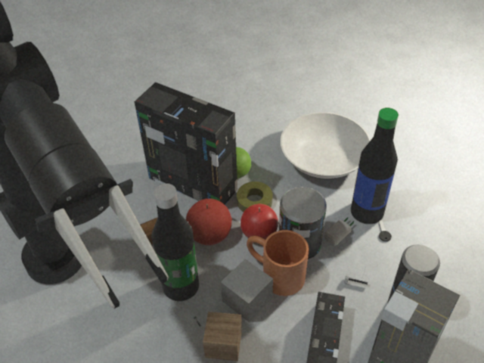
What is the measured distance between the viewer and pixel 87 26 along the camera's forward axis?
1.48 meters

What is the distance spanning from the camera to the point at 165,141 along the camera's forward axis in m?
1.02

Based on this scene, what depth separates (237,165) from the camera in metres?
1.09

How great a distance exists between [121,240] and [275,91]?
486 millimetres

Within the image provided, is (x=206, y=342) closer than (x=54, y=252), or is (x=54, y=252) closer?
(x=206, y=342)

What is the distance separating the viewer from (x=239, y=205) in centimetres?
107.3

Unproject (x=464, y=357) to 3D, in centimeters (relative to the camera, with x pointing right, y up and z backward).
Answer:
(32.9, -25.9, -88.4)

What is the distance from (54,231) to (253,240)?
31.1cm

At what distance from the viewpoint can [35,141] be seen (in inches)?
23.97

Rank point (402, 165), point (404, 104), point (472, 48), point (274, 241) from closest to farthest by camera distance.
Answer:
1. point (274, 241)
2. point (402, 165)
3. point (404, 104)
4. point (472, 48)

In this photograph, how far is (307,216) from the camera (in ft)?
3.04

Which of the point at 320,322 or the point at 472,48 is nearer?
the point at 320,322

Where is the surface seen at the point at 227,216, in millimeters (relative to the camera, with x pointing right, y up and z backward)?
(-24, -58, -995)

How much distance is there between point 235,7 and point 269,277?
2.778 feet

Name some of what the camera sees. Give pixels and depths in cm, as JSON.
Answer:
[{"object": "bottle", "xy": [376, 171], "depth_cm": 95.2}, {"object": "bowl", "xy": [324, 144], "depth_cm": 118.2}]

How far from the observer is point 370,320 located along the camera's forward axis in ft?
3.04

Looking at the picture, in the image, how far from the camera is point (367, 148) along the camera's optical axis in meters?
0.95

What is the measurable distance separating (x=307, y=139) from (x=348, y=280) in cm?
32.7
